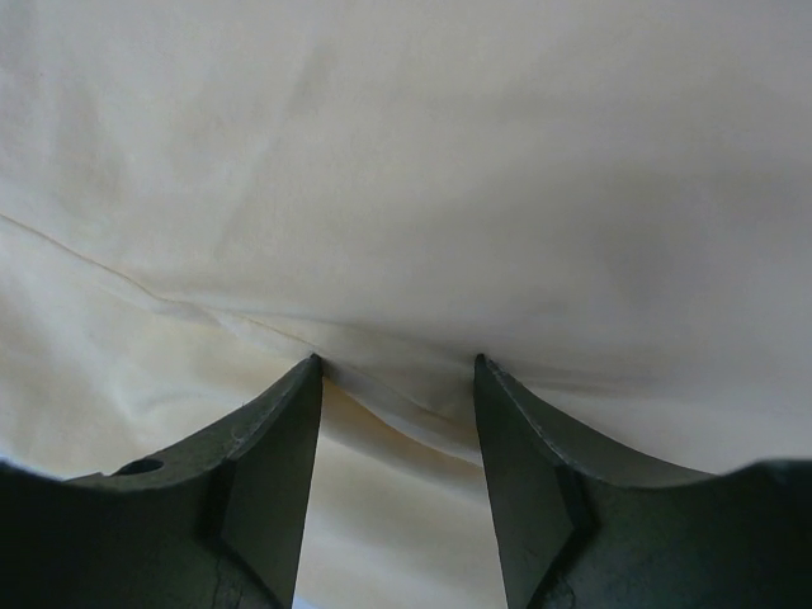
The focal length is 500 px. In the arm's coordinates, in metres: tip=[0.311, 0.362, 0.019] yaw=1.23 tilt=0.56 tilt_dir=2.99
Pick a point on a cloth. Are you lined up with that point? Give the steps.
Cloth: pixel (396, 189)
Where the gripper would land: (397, 374)
Offset right in the picture ≈ 0.000 m
Offset up in the picture ≈ 0.054 m
Picture right, in the arm's axes = (cos(yaw), sin(yaw)) = (cos(1.23), sin(1.23)) = (0.334, 0.942)
Picture up, in the arm's axes = (-sin(yaw), cos(yaw)) = (-0.942, 0.334)
Move = offset right × picture right + offset up × picture up = 0.000 × (0.334, 0.942) + 0.054 × (-0.942, 0.334) = (-0.051, 0.018) m
Goal = tip + move = (0.311, 0.362) + (-0.051, 0.018) = (0.260, 0.380) m
Length of the move = √((-0.051)² + 0.018²) = 0.054 m
Lined up (within 0.02 m)? 0.054 ≥ 0.02, so no
